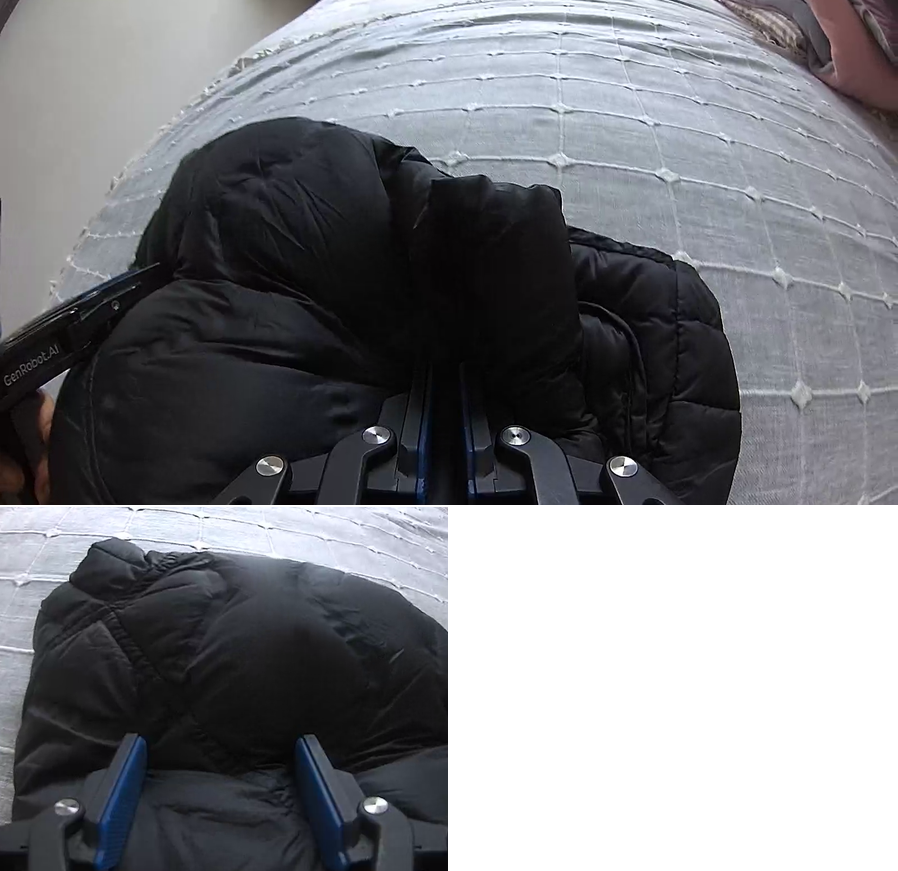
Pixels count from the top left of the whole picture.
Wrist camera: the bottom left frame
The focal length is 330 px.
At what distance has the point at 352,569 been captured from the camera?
32.9 cm

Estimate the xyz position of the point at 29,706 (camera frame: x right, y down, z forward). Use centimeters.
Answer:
(-8.9, 0.9, 13.3)

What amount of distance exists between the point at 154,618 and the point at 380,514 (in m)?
0.501

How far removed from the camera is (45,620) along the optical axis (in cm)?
15.3

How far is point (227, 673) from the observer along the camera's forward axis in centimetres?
12.9

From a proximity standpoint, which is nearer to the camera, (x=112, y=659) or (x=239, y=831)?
(x=239, y=831)

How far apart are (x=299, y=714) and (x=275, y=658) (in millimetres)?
25

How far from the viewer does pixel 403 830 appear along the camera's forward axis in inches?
2.62

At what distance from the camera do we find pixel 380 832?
67mm

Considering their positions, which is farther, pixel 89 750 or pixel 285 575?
pixel 285 575

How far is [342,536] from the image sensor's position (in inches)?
14.51

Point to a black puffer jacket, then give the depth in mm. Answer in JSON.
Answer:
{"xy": [232, 645], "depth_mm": 131}

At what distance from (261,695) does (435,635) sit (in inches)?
4.58

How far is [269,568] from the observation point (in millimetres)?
159

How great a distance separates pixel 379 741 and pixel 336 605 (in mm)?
68

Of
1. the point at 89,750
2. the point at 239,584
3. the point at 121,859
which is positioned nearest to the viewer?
the point at 121,859

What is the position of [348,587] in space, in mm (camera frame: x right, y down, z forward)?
(67, -53, 161)

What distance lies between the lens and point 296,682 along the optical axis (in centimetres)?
13.2
